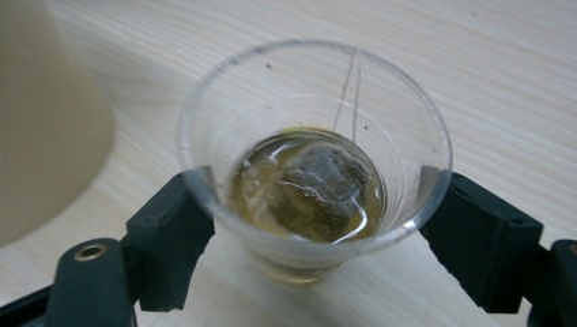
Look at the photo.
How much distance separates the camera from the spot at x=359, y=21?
about 10.6in
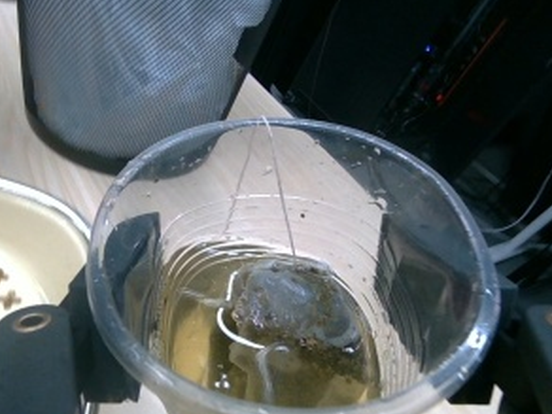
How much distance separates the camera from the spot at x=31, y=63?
about 12.5in
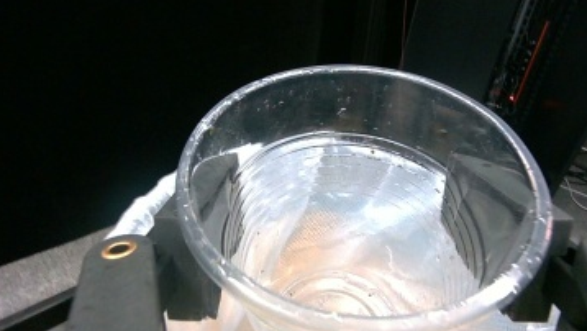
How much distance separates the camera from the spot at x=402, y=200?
about 5.6in
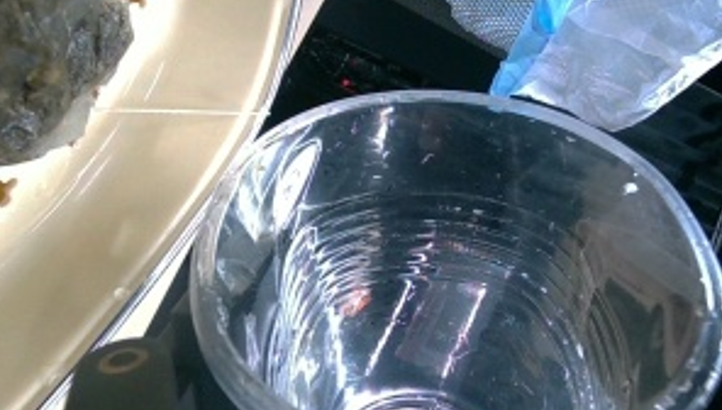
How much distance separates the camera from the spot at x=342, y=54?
about 82.0in
